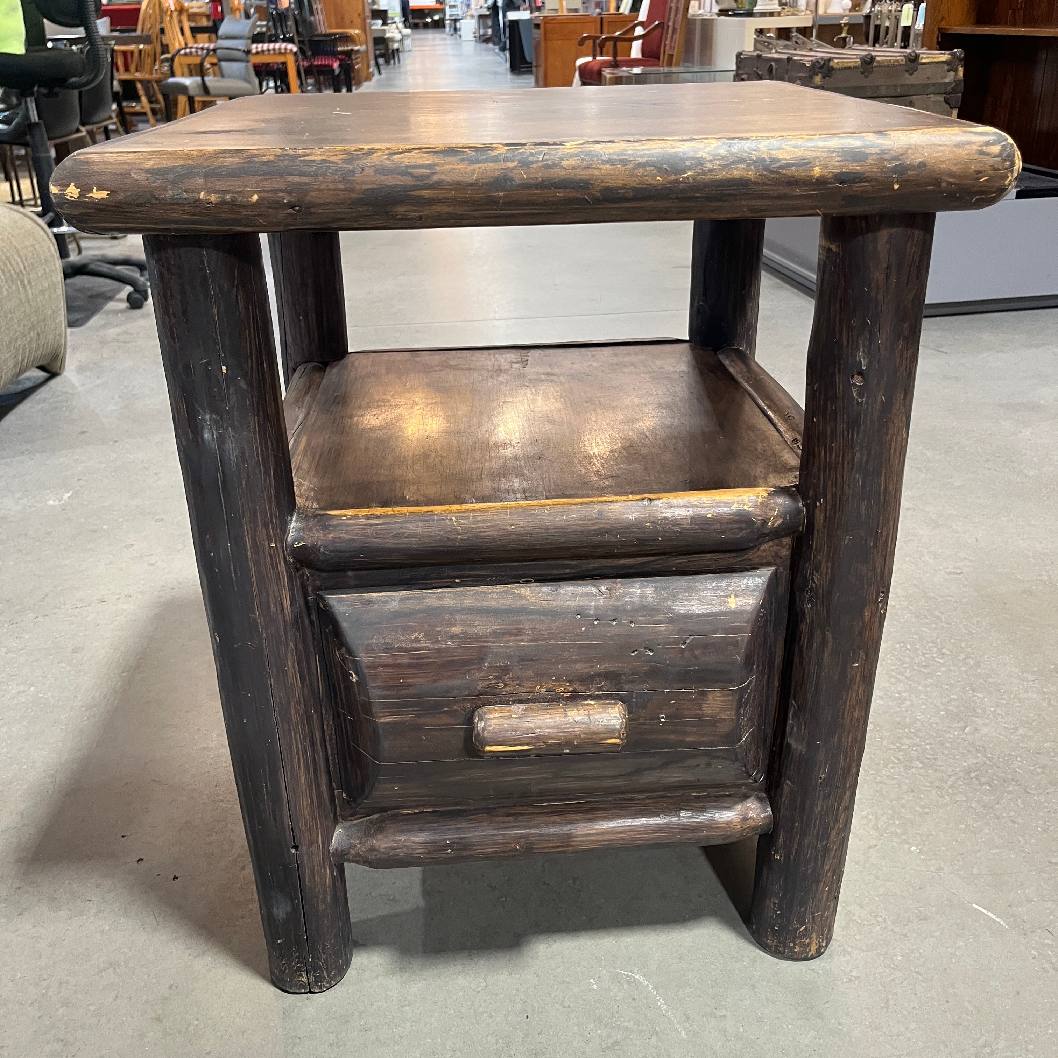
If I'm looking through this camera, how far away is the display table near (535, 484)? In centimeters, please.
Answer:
119.0 cm.
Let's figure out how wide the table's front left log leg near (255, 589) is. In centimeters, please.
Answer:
6.5 cm.
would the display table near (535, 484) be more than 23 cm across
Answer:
Yes.
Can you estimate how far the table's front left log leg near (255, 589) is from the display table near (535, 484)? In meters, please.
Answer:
0.234 m.
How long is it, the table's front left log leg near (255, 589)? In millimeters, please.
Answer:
538 mm.
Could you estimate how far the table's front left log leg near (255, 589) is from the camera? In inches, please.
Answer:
43.2 in.
